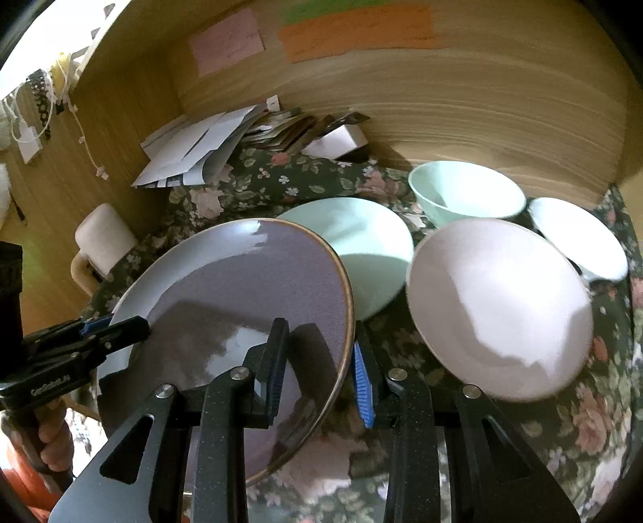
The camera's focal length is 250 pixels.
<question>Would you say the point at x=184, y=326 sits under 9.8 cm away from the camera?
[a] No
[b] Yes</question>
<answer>[a]</answer>
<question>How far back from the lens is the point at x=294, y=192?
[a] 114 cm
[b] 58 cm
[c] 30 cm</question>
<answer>[c]</answer>
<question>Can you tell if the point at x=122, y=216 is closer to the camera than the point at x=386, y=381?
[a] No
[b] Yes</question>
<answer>[a]</answer>
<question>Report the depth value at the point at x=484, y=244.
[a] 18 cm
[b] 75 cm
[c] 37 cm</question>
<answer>[a]</answer>
